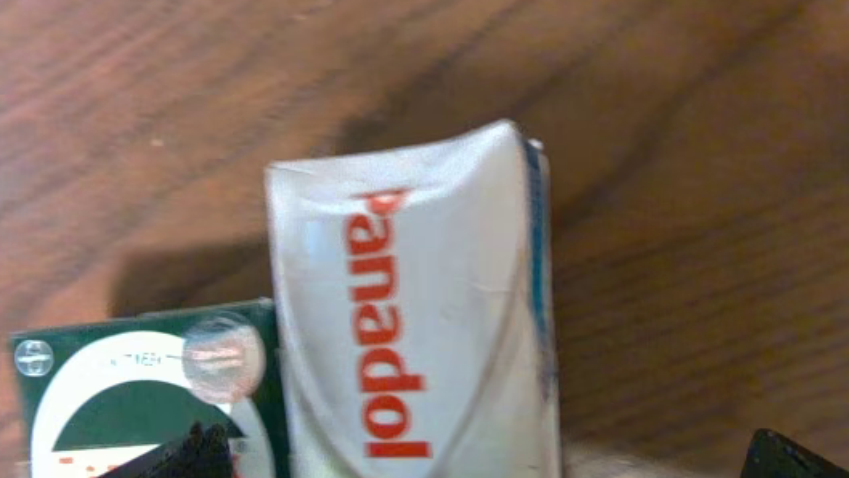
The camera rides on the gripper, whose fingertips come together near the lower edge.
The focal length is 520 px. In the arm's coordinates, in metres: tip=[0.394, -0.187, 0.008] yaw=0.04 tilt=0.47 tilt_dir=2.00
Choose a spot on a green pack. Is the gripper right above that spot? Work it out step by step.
Green pack: pixel (124, 377)
Going straight down, the gripper lands at: (483, 469)
Gap right in the picture ≈ -0.071 m
Gap up in the picture ≈ 0.015 m
Picture right, in the arm's axes = (cos(yaw), sin(yaw)) = (cos(0.04), sin(0.04)) = (0.999, 0.040)
Picture up, in the arm's axes = (-sin(yaw), cos(yaw)) = (-0.040, 0.999)
Move = gap right · picture right + gap up · picture up = -0.071 · (0.999, 0.040) + 0.015 · (-0.040, 0.999) = (-0.072, 0.012) m
Goal = tip + move = (0.394, -0.187) + (-0.072, 0.012) = (0.322, -0.175) m
Length of the move = √((-0.072)² + 0.012²) = 0.073 m
Lined up (within 0.02 m)? 0.073 ≥ 0.02, so no
